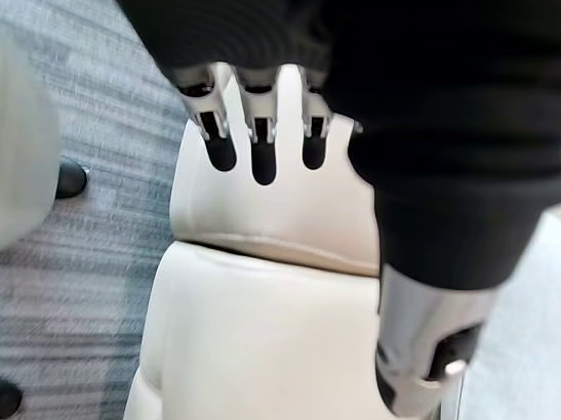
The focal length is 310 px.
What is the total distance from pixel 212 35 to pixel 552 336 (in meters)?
0.386

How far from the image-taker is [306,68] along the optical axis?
7.0 centimetres

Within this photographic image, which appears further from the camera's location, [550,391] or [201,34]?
[550,391]

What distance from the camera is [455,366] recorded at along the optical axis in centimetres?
7.1

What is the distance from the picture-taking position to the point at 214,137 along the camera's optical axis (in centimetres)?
15.6

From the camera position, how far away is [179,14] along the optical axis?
0.066 metres

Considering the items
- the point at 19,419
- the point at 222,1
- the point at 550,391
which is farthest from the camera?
the point at 19,419

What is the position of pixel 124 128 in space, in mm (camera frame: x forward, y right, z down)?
(602, -287, -149)

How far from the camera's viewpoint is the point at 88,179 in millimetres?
568

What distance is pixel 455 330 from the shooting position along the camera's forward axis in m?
0.065

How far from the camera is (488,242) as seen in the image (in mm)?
54

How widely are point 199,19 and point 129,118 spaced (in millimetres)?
616

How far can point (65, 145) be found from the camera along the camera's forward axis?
55.4cm

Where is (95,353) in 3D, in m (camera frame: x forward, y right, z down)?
(0.554, -0.328, 0.257)

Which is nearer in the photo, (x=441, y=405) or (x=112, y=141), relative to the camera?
(x=441, y=405)

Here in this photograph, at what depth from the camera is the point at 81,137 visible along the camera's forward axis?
56.6 centimetres

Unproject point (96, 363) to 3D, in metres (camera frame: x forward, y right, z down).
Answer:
(0.553, -0.327, 0.274)

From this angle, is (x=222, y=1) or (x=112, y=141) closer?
(x=222, y=1)

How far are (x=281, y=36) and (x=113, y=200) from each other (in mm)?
604

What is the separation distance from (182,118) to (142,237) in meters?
0.252

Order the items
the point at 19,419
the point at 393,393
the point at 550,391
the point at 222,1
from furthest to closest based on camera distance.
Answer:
the point at 19,419
the point at 550,391
the point at 393,393
the point at 222,1

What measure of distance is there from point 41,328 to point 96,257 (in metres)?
0.137
